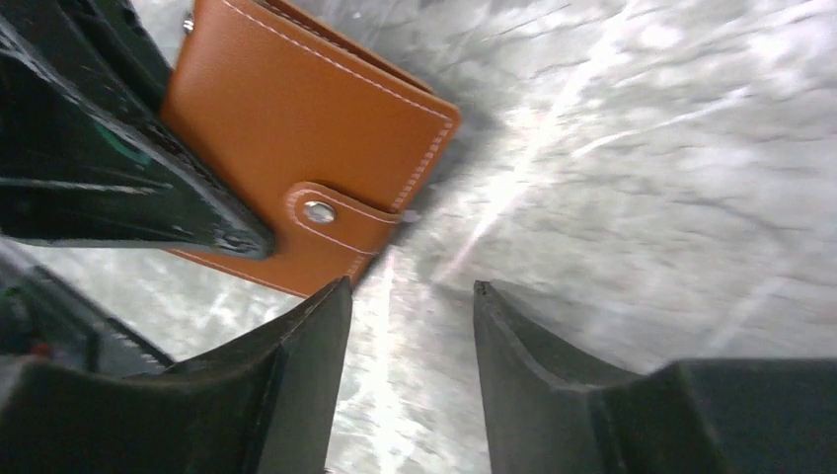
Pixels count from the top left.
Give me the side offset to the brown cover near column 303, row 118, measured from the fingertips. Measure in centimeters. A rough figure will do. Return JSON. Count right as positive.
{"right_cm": -3}
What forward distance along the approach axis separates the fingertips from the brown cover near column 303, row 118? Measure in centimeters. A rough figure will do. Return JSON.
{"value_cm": 3}
